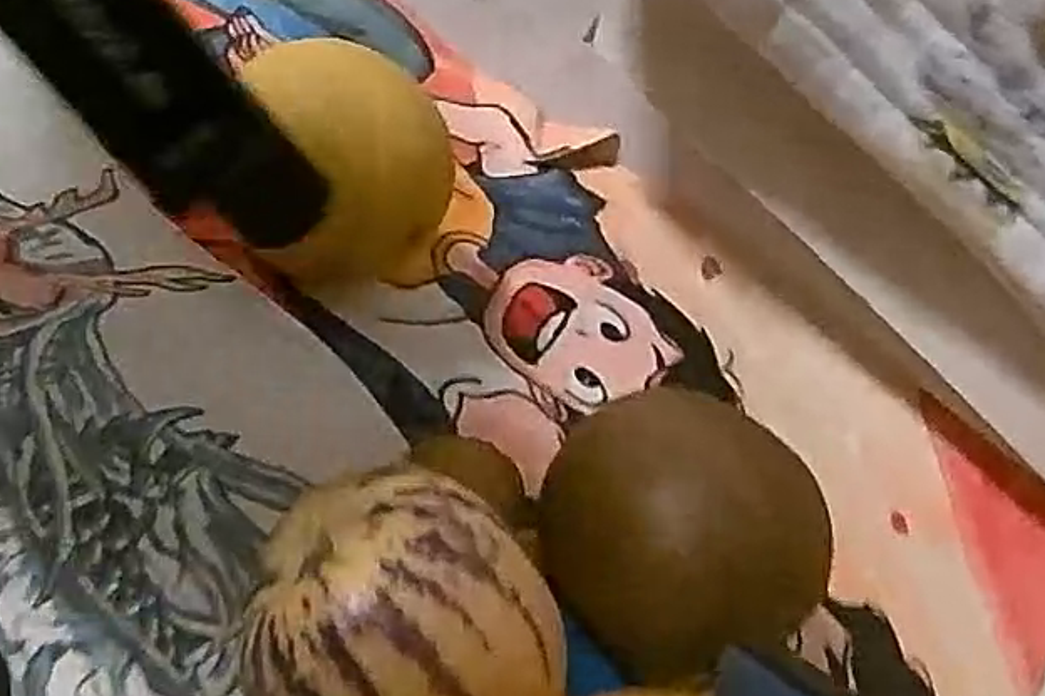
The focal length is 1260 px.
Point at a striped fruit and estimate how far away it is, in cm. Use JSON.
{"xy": [402, 639], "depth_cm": 17.9}
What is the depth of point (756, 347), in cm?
36.1
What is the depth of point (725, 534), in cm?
23.5
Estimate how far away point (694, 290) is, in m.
0.370
